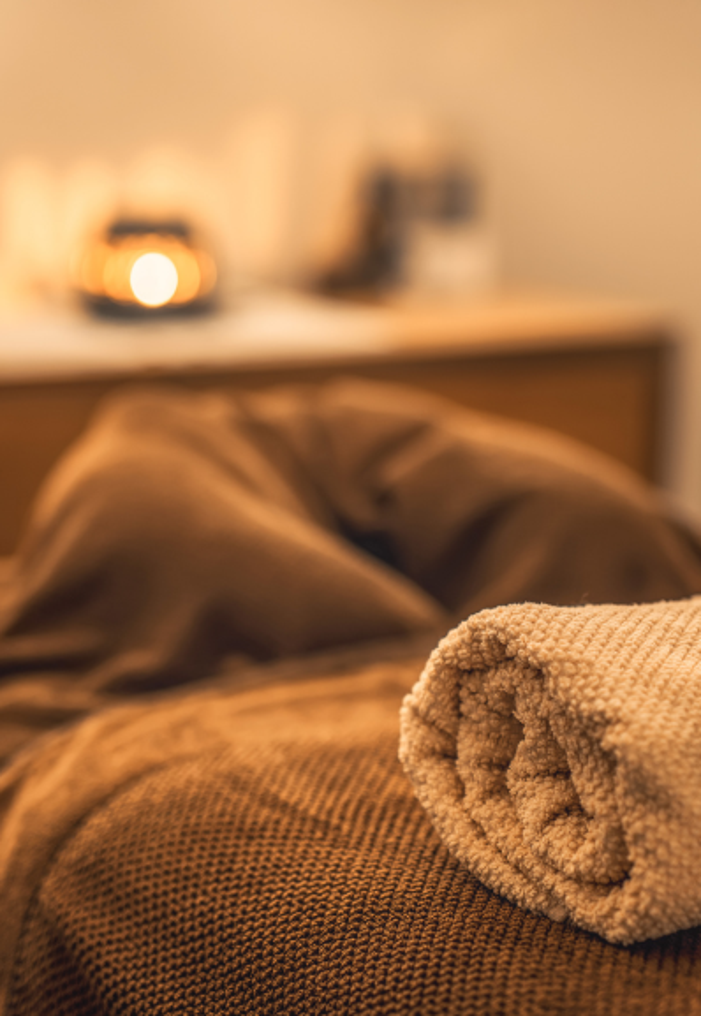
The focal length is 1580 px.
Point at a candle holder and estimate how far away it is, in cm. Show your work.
Position in the image: (147, 270)
Opposite edges: (74, 272), (215, 270)
Apparent span = √((215 - 74)² + (272 - 270)²) = 141 px
Actual span ≈ 13.0 cm
Distance from the camera = focal length · actual span / apparent span = 1580 · 13.0 / 141 = 145.7 cm
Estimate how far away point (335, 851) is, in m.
0.746
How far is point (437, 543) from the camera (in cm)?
96.3
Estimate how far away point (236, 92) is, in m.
1.644
